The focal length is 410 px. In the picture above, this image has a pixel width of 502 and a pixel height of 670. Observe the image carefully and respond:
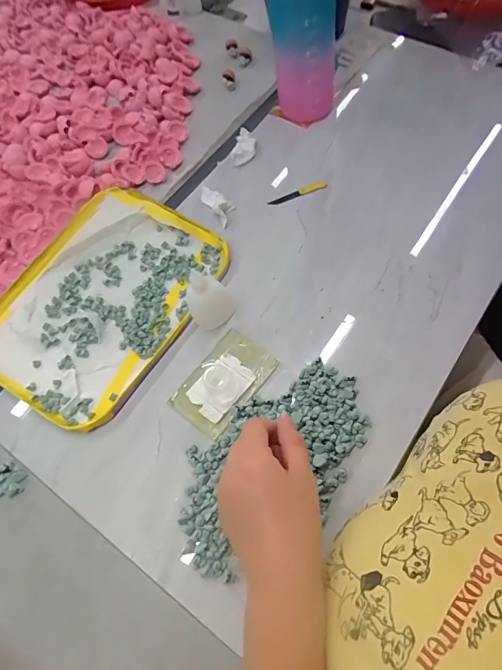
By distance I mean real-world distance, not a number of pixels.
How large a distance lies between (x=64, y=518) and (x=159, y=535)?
0.10m

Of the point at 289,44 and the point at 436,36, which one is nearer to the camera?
the point at 289,44

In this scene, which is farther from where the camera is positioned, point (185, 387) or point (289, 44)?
point (289, 44)

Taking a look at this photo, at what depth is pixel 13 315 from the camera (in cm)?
51.5

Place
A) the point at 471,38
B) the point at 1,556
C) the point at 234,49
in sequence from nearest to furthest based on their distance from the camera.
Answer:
the point at 1,556, the point at 471,38, the point at 234,49

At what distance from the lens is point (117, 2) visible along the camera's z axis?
2.567ft

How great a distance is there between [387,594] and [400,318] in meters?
0.29

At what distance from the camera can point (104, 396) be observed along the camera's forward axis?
1.508 ft

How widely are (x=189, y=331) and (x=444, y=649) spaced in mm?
365

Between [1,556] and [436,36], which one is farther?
[436,36]

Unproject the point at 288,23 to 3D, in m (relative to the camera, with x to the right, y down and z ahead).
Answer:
(0.047, -0.364, 0.489)

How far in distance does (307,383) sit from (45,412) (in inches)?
10.95

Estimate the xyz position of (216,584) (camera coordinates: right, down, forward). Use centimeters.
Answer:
(-2.9, 22.4, 36.6)

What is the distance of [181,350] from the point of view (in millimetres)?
468

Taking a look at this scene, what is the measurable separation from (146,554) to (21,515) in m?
0.13

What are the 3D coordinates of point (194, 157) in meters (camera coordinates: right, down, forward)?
(-0.075, -0.246, 0.593)

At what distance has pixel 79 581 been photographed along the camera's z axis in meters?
0.39

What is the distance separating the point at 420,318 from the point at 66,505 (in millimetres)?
416

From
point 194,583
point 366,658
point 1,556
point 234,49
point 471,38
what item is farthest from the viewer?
point 234,49

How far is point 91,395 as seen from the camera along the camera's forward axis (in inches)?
18.21

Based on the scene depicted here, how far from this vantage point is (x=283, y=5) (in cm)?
47.4

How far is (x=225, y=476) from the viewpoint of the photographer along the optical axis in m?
0.29

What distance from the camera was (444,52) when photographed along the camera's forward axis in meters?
0.62
